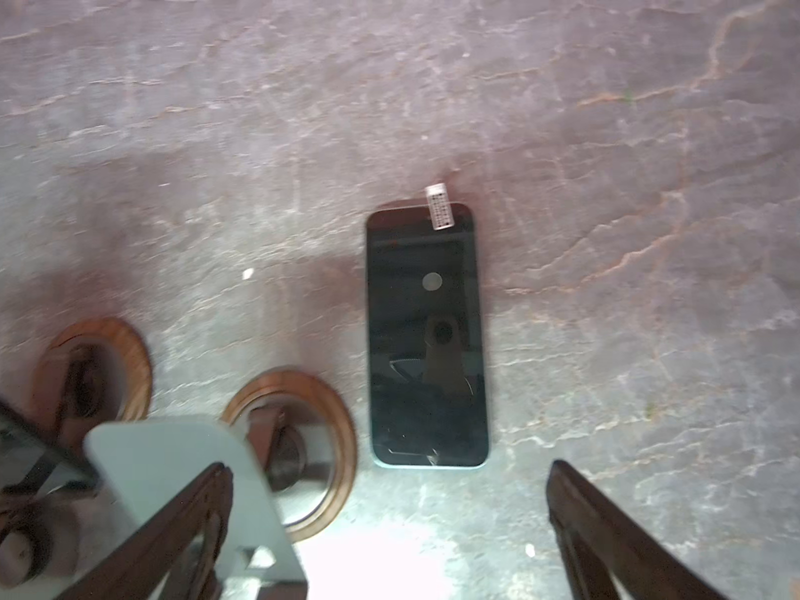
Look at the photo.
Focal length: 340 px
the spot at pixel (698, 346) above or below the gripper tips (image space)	above
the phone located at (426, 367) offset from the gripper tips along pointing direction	10cm
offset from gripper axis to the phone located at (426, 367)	3cm right, 4cm down
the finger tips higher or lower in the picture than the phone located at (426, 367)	lower
